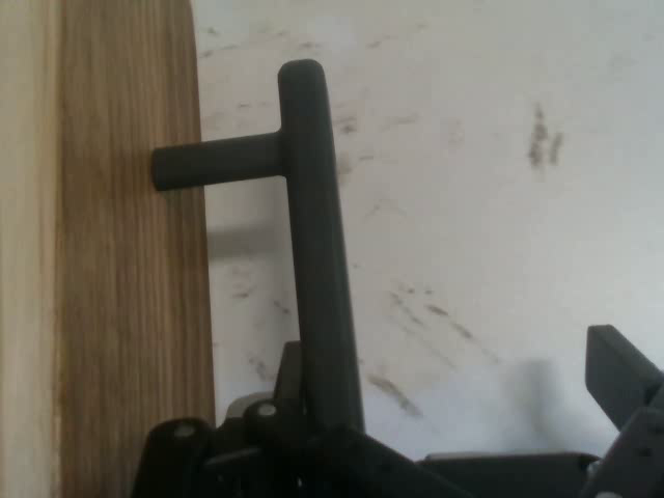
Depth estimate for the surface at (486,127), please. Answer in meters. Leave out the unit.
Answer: 0.253
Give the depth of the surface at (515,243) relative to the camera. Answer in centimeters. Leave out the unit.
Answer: 23.9
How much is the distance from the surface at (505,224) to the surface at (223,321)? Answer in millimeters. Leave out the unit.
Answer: 116
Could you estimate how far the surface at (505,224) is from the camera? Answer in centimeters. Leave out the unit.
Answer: 24.2
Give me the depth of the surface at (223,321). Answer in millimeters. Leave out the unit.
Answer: 246
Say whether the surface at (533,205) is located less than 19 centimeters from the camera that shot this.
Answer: no
